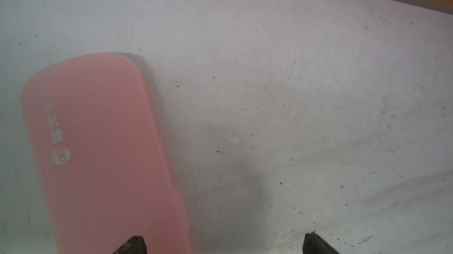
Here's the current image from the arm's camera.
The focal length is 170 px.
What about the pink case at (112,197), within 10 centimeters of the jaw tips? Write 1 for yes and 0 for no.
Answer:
1
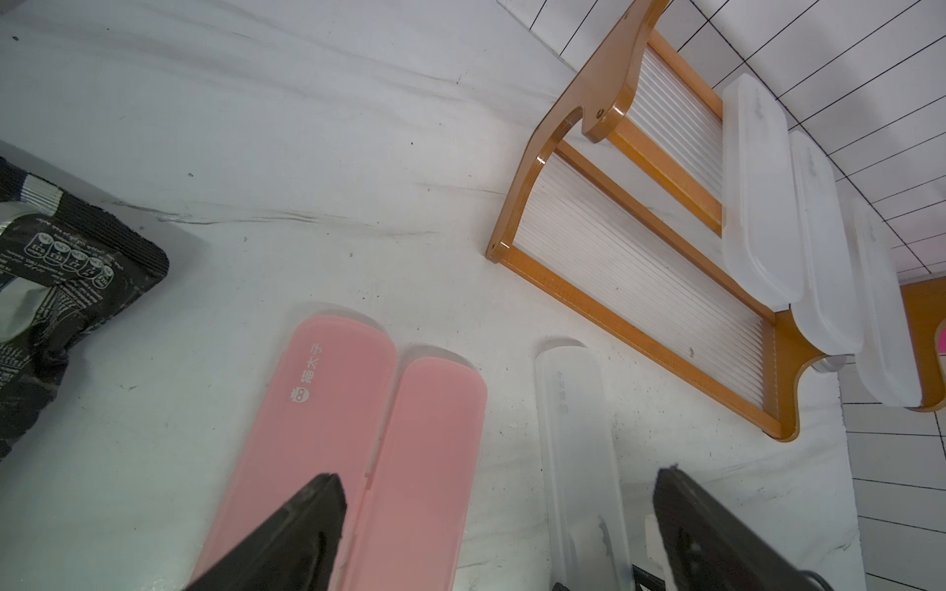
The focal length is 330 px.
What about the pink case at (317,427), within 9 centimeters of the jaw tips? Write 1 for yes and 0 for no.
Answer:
0
